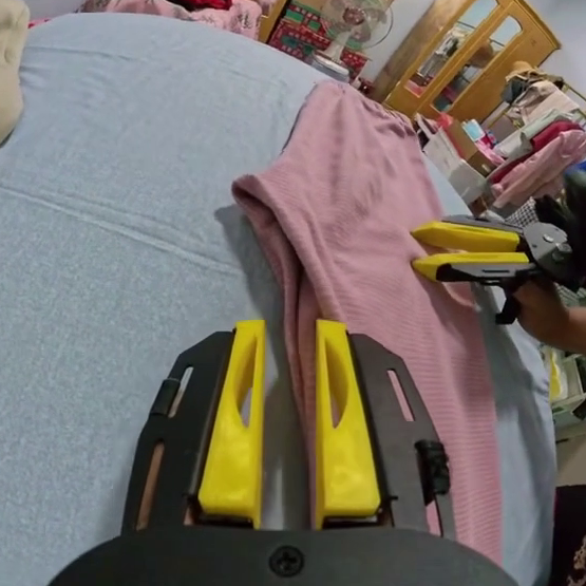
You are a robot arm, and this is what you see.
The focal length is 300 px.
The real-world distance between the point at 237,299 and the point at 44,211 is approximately 17.0 centimetres.
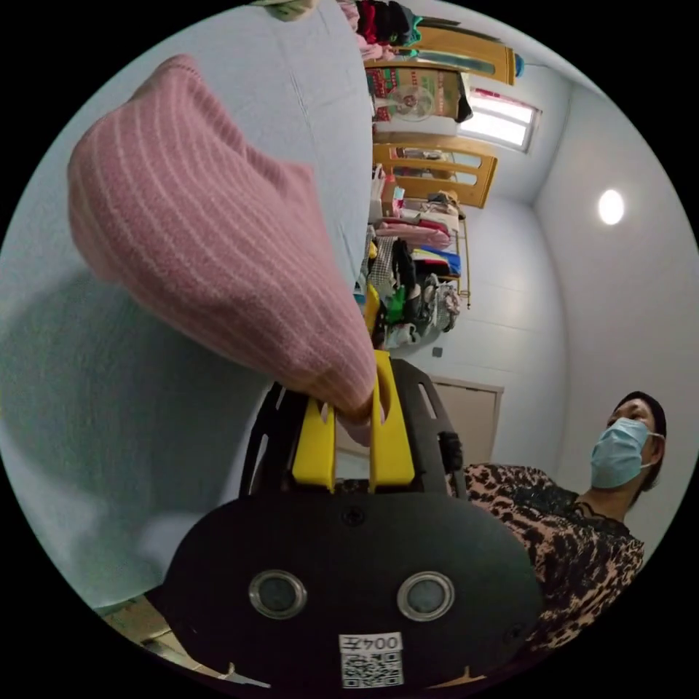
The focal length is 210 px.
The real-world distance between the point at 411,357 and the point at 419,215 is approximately 174.7 centimetres.
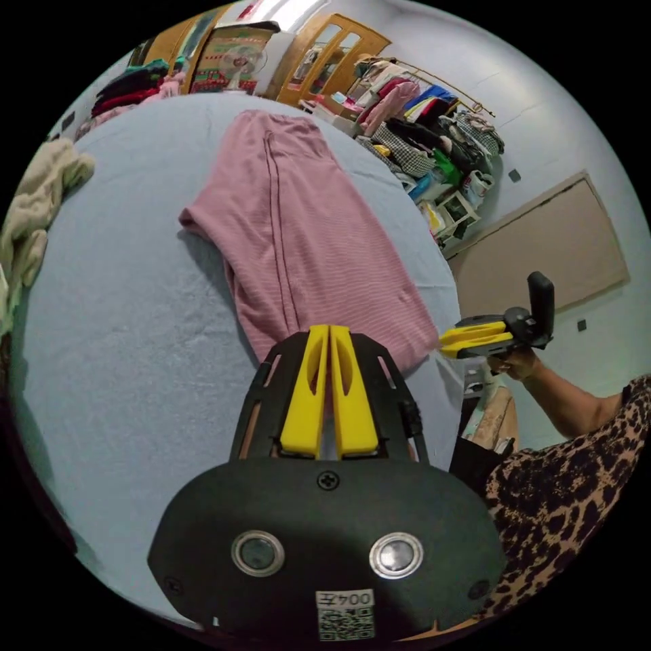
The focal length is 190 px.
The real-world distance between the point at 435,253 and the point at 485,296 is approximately 202.4 centimetres.
